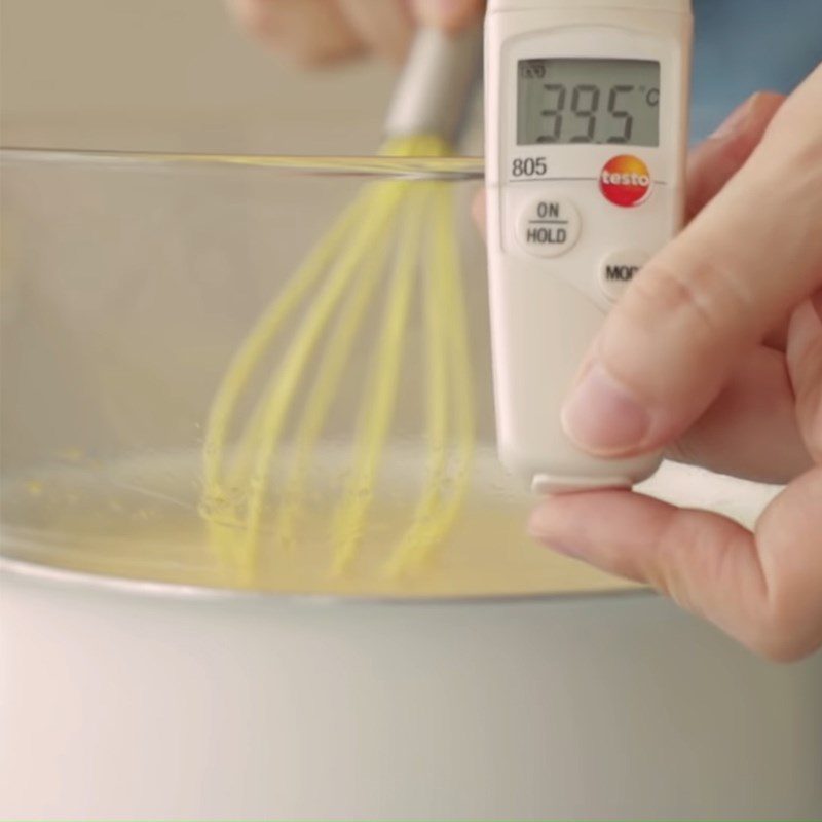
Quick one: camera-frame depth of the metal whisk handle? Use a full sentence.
The metal whisk handle appears at a camera distance of 0.465 metres.
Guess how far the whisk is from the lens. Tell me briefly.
Measured from the camera, the whisk is 0.464 metres away.
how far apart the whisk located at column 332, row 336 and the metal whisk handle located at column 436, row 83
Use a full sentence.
The actual distance between the whisk located at column 332, row 336 and the metal whisk handle located at column 436, row 83 is close to 0.057 metres.
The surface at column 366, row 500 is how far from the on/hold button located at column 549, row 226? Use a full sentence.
The 3D distance between the on/hold button located at column 549, row 226 and the surface at column 366, row 500 comes to 0.084 metres.
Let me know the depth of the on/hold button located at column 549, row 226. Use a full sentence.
In camera coordinates, the on/hold button located at column 549, row 226 has a depth of 0.399 metres.
